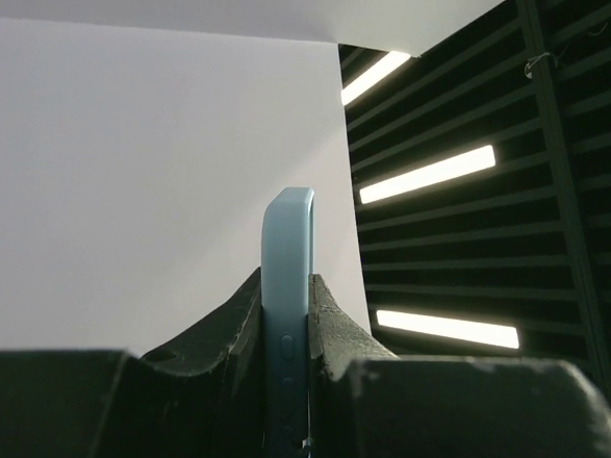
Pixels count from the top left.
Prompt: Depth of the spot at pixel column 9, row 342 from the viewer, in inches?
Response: 27.1 inches

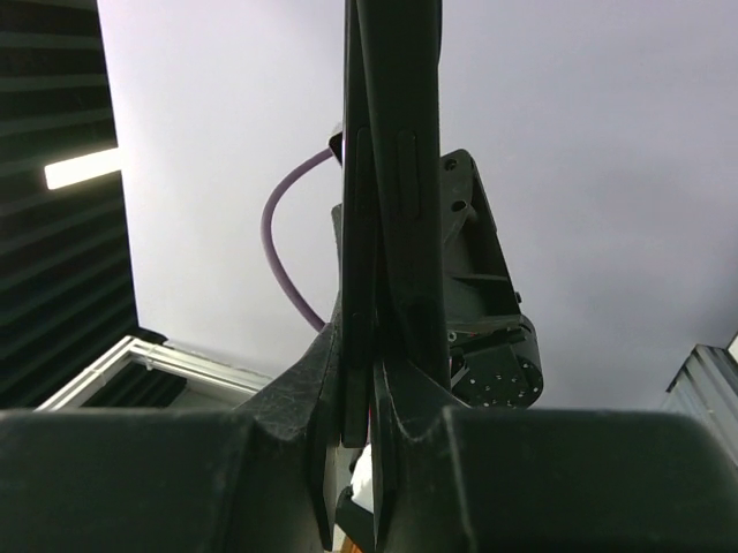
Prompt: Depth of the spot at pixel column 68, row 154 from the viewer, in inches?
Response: 93.1 inches

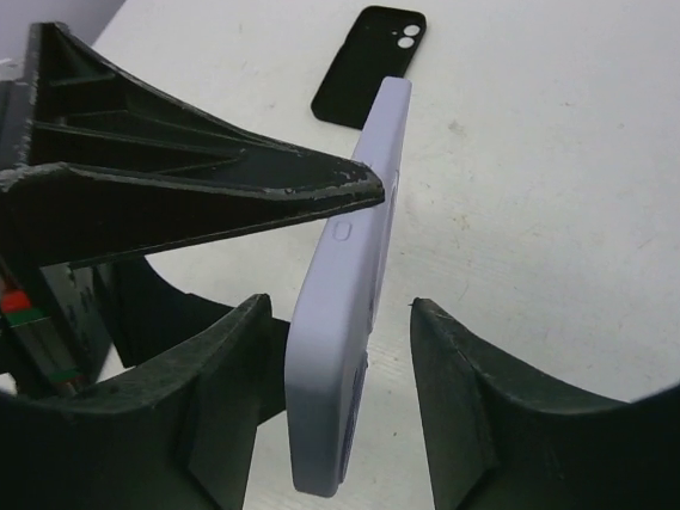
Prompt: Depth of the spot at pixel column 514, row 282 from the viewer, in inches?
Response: 14.5 inches

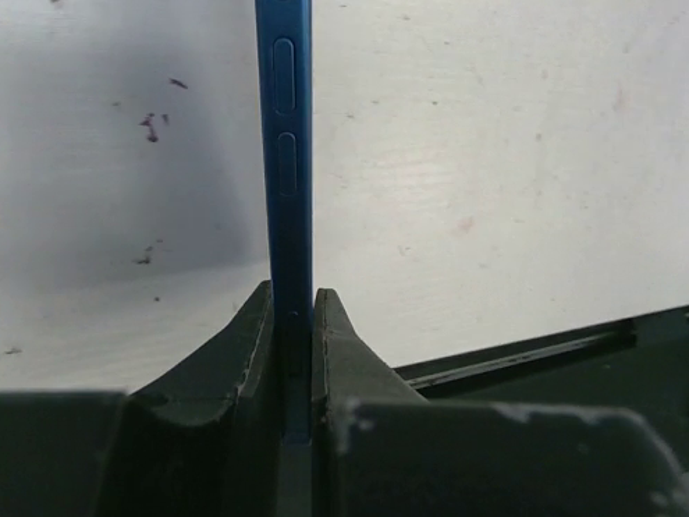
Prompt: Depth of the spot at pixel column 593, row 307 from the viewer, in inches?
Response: 12.4 inches

